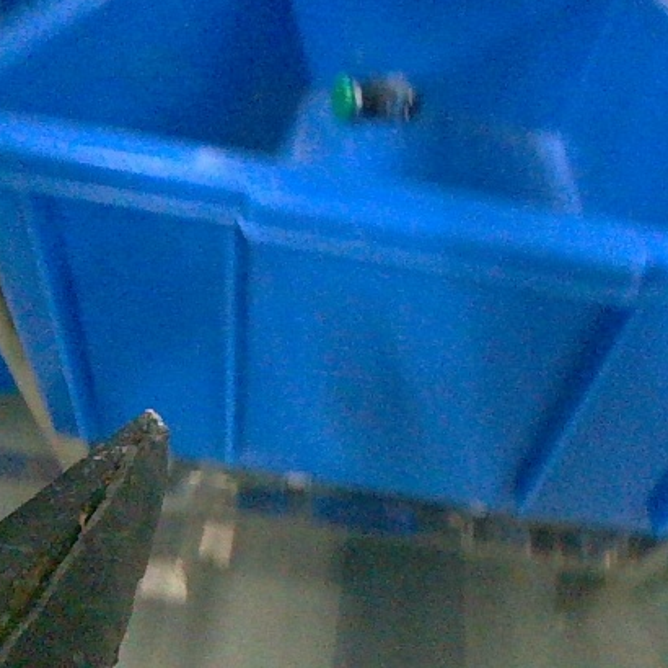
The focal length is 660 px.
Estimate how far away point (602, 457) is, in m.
0.266
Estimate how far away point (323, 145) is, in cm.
55.6
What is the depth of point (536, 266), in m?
0.198
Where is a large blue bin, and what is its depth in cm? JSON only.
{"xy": [515, 300], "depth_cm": 21.0}
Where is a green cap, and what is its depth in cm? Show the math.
Pixel: (344, 88)
Edge pixels: (346, 74), (346, 119)
Size in the image = 119 − 74 = 45 px
Physical size ≈ 4.0 cm
Depth = focal length × physical size ÷ size in the image = 660 × 4.0 ÷ 45 = 58.7 cm
